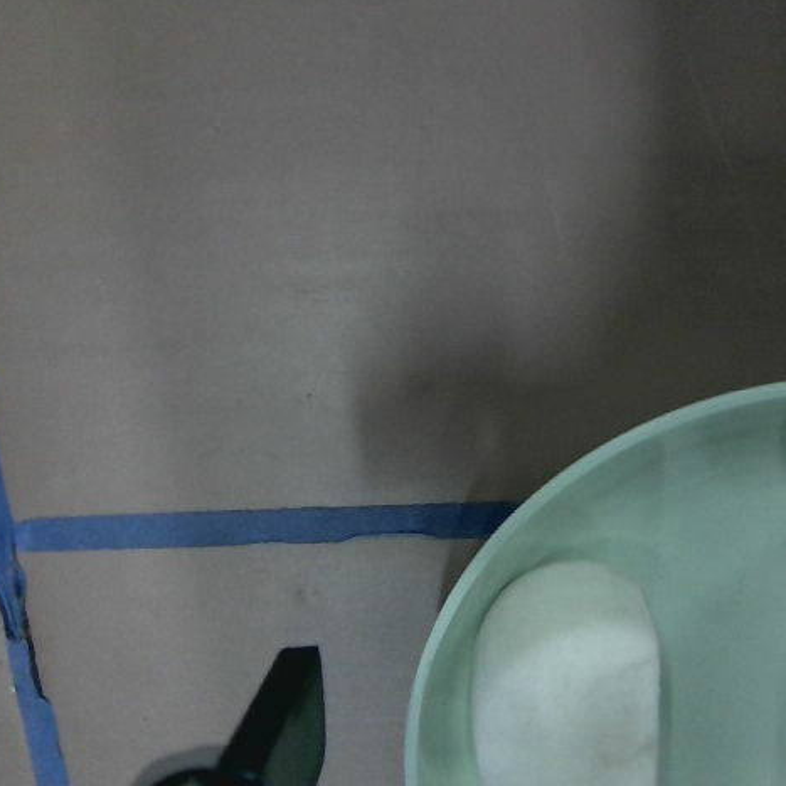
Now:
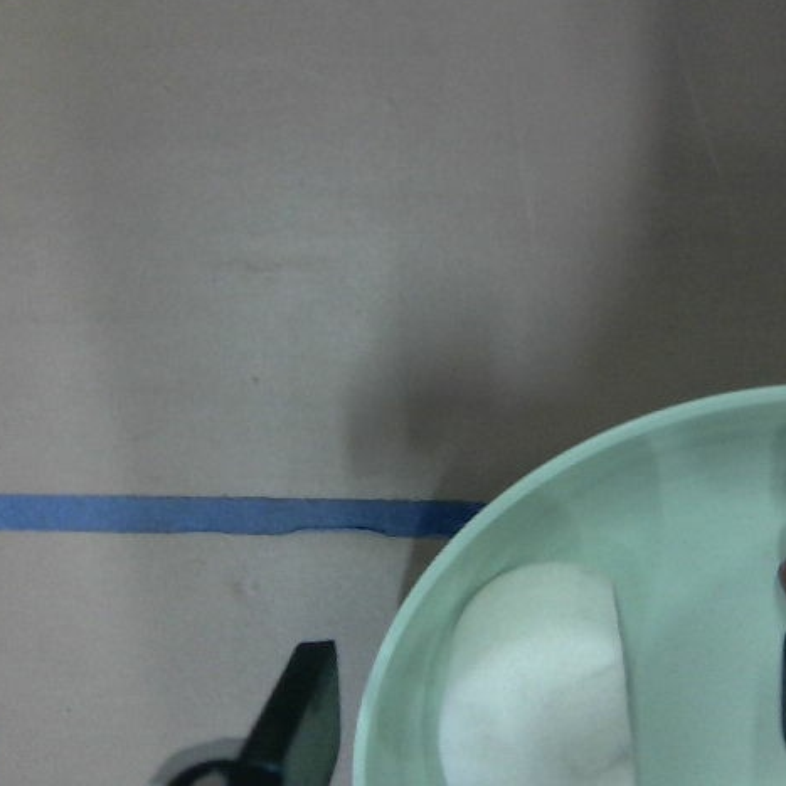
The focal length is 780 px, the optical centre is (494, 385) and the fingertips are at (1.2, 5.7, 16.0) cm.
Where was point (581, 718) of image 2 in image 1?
[609, 711]
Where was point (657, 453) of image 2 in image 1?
[673, 452]
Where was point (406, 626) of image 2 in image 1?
[447, 627]
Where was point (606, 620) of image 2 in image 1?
[633, 614]
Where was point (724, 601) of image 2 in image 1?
[747, 591]
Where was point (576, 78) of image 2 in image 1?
[593, 93]
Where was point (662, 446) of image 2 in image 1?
[677, 445]
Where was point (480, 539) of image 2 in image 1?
[511, 542]
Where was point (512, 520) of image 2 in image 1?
[540, 522]
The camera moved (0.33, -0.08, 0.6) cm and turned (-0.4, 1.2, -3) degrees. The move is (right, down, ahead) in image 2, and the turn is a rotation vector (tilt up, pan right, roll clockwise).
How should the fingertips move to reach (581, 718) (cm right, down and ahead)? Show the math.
Same point in image 1: (609, 711)
Lens distortion: small
Corrected for the turn = (609, 711) rotated by (0.4, -1.2, 3) degrees = (575, 709)
Shift in y = 709 - 718 = -9 px, too small to triangulate
Estimated depth ≈ 15.9 cm
Right of the camera = (x - centre x) × depth / focal length = (581 - 494) × 15.9 / 780 = 1.8 cm
Down from the camera = (y - centre y) × depth / focal length = (718 - 385) × 15.9 / 780 = 6.8 cm
From the fingertips = (right, down, depth) - fingertips = (1.8, 6.8, 15.9) - (1.2, 5.7, 16.0) = (0.6, 1.1, -0.1) cm
If I closed now, would that point be between the fingertips? maybe
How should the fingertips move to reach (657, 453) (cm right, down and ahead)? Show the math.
Same point in image 1: (673, 452)
Lens distortion: too large to triangulate
Estimated depth ≈ 17.2 cm
Right of the camera = (x - centre x) × depth / focal length = (657 - 494) × 17.2 / 780 = 3.6 cm
Down from the camera = (y - centre y) × depth / focal length = (453 - 385) × 17.2 / 780 = 1.5 cm
From the fingertips = (right, down, depth) - fingertips = (3.6, 1.5, 17.2) - (1.2, 5.7, 16.0) = (2.4, -4.2, 1.2) cm
If I closed now, would that point be between the fingertips? no
